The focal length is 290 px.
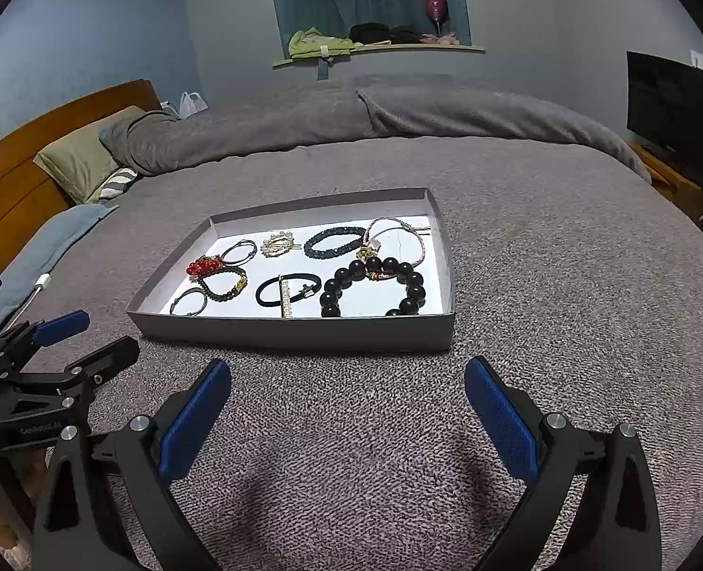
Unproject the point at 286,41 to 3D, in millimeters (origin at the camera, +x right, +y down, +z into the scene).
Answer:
(-479, -1859, 1599)

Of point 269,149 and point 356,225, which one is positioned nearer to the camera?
point 356,225

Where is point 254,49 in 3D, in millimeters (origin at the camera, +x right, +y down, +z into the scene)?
(-747, -1845, 1624)

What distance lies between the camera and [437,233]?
0.857 feet

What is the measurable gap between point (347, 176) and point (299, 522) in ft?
1.530

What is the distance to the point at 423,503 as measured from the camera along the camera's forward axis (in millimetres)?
111

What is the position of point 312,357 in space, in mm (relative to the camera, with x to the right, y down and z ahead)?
(-27, 50, 198)

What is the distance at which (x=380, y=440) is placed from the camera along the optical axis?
0.470 feet

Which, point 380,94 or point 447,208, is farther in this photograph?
point 380,94

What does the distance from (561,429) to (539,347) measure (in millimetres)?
131

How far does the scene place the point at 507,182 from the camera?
0.371 metres

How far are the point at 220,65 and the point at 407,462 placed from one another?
2691 mm

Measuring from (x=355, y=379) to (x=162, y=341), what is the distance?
0.195 m

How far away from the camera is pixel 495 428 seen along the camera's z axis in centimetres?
7.8

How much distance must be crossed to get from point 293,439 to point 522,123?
2.508ft

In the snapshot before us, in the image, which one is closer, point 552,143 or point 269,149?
point 552,143

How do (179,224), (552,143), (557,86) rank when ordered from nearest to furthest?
(179,224) < (552,143) < (557,86)

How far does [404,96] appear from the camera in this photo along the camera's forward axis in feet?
2.012

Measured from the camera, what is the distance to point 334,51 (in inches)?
63.32

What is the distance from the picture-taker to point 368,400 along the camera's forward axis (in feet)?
0.538

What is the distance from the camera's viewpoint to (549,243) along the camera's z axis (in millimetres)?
250

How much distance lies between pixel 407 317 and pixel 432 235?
14.3 cm

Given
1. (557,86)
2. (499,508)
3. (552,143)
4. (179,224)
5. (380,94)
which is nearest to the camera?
(499,508)
